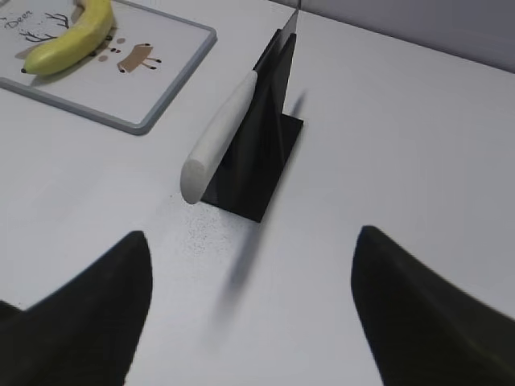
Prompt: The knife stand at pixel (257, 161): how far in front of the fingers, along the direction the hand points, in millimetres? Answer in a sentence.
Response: Measured along the approach axis, the fingertips are short of the knife stand at pixel (257, 161) by 293 millimetres.

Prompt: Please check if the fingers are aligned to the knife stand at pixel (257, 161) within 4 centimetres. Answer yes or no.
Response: No.

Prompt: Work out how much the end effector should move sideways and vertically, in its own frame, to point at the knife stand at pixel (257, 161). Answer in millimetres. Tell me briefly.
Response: Move 8 millimetres right and 85 millimetres down.

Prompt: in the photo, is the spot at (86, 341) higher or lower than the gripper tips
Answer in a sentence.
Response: In the photo, the spot at (86, 341) appears lower than the gripper tips.

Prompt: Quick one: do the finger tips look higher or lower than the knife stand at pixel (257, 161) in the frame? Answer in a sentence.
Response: The finger tips are lower in the frame.

